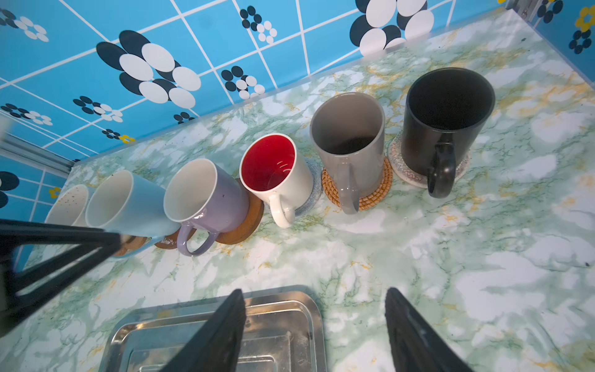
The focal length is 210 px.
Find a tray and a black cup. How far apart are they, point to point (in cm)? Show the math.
Tray: at (282, 340), depth ~ 26.1 cm
Black cup: at (451, 97), depth ~ 25.0 cm
Offset across the image ~ 34.8 cm
Depth offset = 26.1 - 25.0 = 1.1 cm
Total distance = sqrt(offset across the image**2 + depth offset**2) = sqrt(34.8**2 + 1.1**2) = 34.8 cm
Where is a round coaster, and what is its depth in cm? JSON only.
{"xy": [412, 177], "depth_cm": 29.1}
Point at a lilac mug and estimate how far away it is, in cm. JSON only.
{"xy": [201, 210], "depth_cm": 26.0}
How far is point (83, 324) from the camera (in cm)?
36.2
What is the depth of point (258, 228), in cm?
33.8
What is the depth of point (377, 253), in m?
0.271
